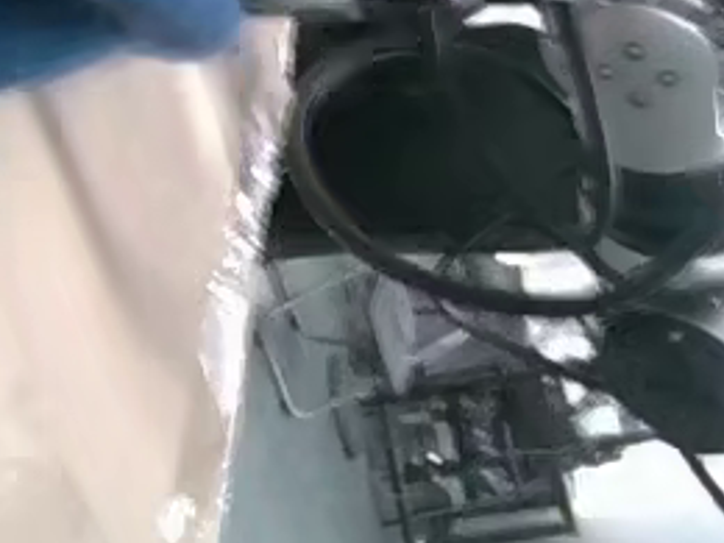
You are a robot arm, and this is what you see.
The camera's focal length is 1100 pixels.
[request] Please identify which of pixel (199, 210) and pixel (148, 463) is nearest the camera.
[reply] pixel (148, 463)
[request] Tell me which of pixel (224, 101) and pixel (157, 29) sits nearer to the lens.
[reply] pixel (157, 29)
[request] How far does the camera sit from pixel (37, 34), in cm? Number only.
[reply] 9.5
